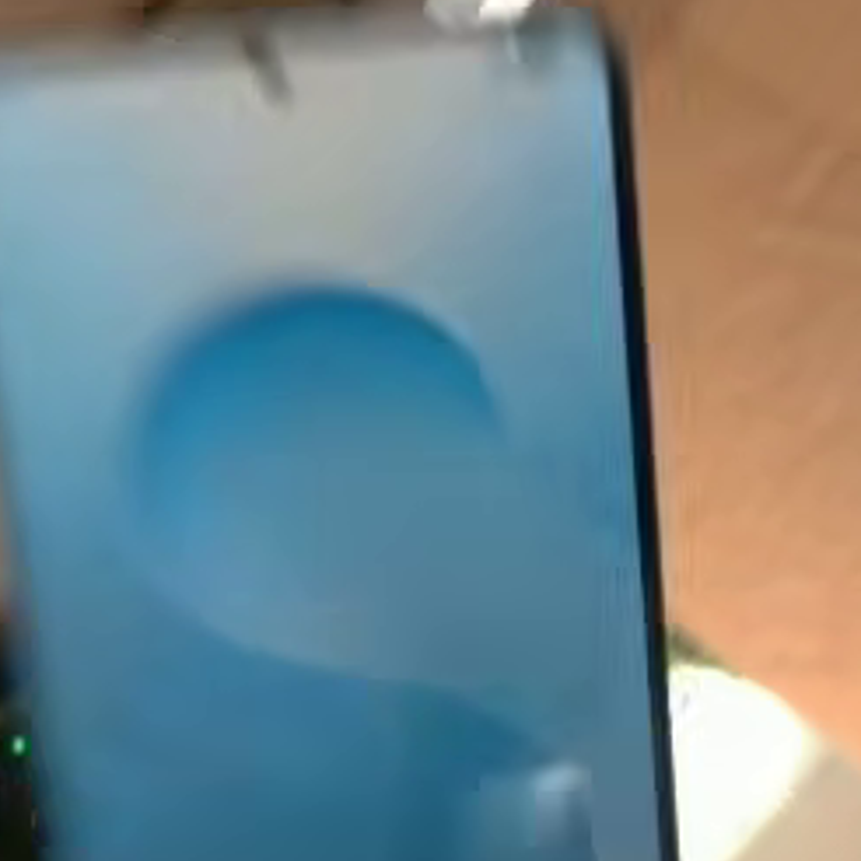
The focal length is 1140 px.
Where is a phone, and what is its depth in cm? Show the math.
Pixel: (288, 211)
Edge pixels: (0, 503), (649, 460)
Apparent span = sqrt((649 - 0)^2 + (503 - 460)^2) = 650 px
True span: about 7.0 cm
Depth = focal length * true span / apparent span = 1140 * 7.0 / 650 = 12.3 cm
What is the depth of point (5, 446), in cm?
11.7
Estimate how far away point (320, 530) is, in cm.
12.4
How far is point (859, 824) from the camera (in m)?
0.95
